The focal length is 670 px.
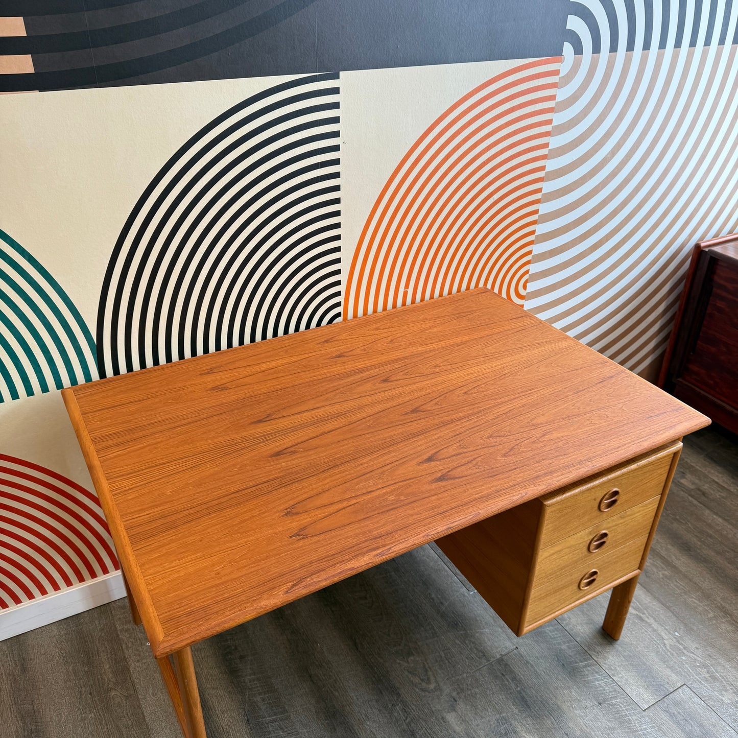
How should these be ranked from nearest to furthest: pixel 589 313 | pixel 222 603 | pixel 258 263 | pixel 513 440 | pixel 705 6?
pixel 222 603
pixel 513 440
pixel 258 263
pixel 705 6
pixel 589 313

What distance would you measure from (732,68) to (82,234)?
208cm

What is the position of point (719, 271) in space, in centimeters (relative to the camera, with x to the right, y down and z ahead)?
(121, -34, 230)

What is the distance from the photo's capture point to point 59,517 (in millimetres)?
1712

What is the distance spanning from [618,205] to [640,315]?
49 centimetres

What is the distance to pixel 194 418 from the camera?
4.58ft

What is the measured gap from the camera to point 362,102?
1.61 metres

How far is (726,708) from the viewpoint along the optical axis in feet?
5.12

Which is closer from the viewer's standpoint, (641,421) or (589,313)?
(641,421)

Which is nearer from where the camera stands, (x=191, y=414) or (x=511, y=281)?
(x=191, y=414)

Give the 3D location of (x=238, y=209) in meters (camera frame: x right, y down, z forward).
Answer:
(-0.31, -0.38, 1.58)

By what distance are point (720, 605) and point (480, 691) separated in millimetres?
735

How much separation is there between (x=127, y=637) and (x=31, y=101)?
1306 mm

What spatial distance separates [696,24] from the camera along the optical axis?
2.02m

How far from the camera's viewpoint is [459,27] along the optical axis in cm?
164

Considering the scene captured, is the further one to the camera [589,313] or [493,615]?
[589,313]

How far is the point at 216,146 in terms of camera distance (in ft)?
4.91

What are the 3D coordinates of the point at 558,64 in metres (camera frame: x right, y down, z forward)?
(0.52, -0.83, 1.83)

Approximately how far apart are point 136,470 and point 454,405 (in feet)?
2.16

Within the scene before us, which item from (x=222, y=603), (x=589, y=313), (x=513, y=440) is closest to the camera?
(x=222, y=603)

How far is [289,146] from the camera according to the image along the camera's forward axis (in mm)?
1570

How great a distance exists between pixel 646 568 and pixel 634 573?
37cm

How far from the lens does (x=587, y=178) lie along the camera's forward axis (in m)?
2.08
